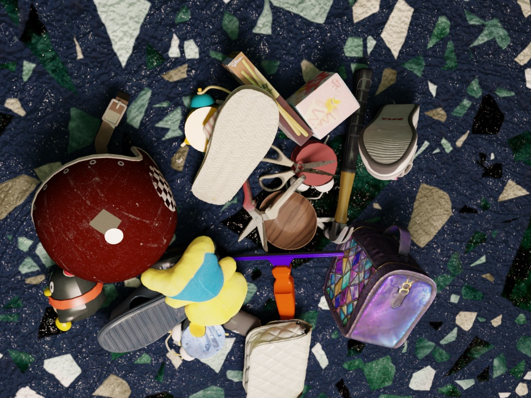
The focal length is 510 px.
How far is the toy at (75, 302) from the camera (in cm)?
92.9
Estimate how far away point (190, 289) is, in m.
0.883
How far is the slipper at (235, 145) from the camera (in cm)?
89.9
